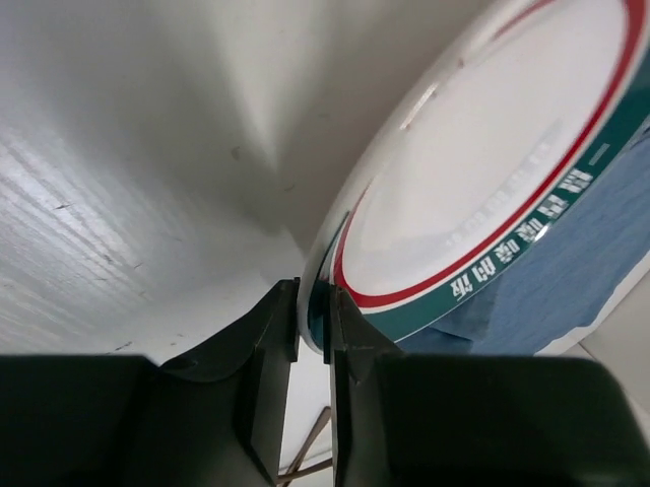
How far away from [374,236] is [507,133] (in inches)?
2.97

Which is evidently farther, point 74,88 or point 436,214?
point 436,214

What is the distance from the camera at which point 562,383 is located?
3.3cm

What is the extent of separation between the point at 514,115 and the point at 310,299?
0.120 metres

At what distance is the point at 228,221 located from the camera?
13.8cm

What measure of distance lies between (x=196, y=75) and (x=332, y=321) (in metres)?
0.072

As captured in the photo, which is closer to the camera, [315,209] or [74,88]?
[74,88]

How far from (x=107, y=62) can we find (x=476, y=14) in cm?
11.1

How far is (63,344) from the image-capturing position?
0.457 feet

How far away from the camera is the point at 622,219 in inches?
13.97

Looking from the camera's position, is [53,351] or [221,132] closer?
[221,132]

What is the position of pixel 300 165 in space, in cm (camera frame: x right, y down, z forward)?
(-0.9, -2.8, 13.6)

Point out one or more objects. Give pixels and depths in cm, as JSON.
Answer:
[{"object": "plate", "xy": [478, 172], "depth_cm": 19.0}]

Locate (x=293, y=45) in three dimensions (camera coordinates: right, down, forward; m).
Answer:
(-0.009, -0.054, 0.106)

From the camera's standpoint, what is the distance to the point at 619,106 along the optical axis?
7.30 inches

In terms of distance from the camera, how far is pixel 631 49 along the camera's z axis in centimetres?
16.5

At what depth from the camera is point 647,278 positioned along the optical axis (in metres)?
0.692

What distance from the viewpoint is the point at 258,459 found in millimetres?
74
